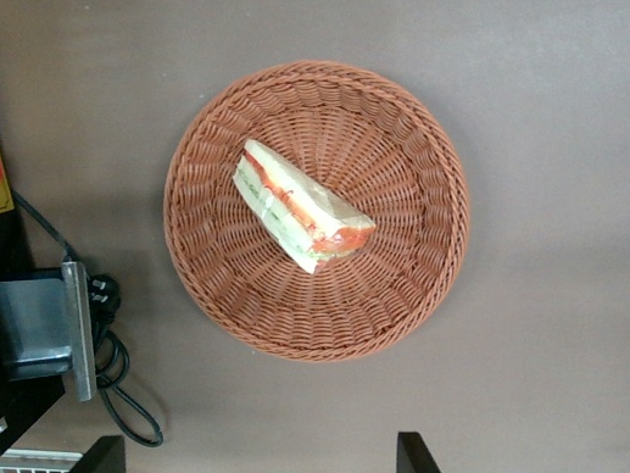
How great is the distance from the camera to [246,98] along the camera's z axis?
438 millimetres

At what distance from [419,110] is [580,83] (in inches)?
6.57

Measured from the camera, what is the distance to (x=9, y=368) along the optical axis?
1.540 ft

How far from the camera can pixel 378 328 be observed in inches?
18.87

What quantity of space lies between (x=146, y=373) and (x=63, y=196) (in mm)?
222

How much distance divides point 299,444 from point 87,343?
277 millimetres

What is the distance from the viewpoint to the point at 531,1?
0.435m

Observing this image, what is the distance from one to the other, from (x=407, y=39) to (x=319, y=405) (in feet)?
1.345

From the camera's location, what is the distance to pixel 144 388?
568 mm

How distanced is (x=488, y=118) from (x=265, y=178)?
0.227m

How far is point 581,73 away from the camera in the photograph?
44.7cm

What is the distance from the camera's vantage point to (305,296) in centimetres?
50.8

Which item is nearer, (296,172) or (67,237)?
(296,172)

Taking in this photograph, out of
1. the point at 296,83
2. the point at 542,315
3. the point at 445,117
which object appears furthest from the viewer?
the point at 542,315

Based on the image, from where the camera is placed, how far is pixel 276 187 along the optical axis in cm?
43.0

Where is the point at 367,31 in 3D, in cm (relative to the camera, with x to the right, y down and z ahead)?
(5.0, -19.5, 45.2)

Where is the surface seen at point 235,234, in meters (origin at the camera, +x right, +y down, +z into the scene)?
(-0.082, -0.002, 0.495)

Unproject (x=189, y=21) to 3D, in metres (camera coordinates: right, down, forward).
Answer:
(-0.121, -0.208, 0.464)

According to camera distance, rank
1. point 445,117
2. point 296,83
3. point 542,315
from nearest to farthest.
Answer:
point 296,83
point 445,117
point 542,315

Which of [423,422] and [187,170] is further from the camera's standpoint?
[423,422]

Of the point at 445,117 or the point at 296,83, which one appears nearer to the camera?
the point at 296,83

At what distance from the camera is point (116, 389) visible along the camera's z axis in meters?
0.558

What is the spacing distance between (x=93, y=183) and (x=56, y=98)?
0.299 ft
